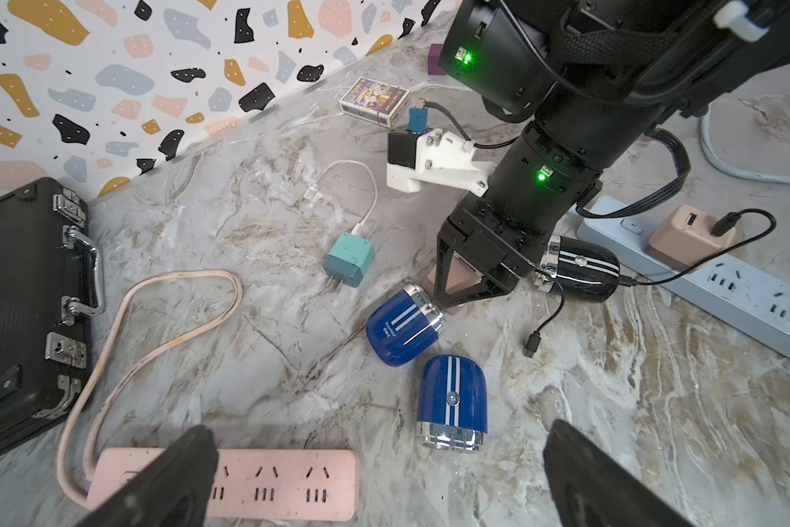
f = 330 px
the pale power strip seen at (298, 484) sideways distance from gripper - left 6.3 centimeters
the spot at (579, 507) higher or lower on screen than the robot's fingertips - lower
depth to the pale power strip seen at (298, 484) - 25.8 centimeters
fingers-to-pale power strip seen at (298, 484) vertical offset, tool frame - down 18.0 centimeters
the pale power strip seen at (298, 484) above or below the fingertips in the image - below
